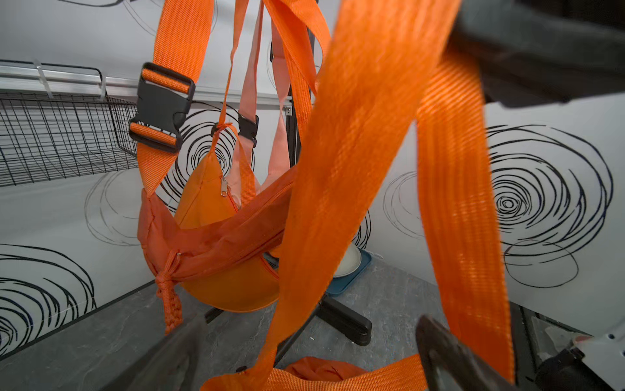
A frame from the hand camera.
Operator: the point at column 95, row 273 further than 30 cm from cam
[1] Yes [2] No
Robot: 1
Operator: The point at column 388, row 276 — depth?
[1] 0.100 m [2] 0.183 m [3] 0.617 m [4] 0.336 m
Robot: 3
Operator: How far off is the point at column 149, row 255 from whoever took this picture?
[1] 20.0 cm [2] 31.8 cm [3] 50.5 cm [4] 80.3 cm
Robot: 1
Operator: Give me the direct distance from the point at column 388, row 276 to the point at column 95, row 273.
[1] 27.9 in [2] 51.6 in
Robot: 1
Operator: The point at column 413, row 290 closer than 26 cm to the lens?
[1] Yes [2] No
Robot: 2
